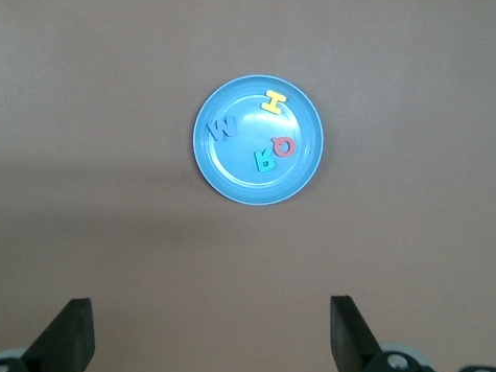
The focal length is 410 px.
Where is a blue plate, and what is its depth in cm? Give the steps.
Pixel: (259, 130)
Endpoints: (193, 140), (323, 140)
Size in the image = 323 − 193 = 130 px
Real size ≈ 19.6 cm
Distance from the camera = focal length × real size ÷ size in the image = 410 × 19.6 ÷ 130 = 61.8 cm
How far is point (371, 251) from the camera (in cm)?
64.8
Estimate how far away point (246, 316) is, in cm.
65.5
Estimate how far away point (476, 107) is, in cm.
63.1
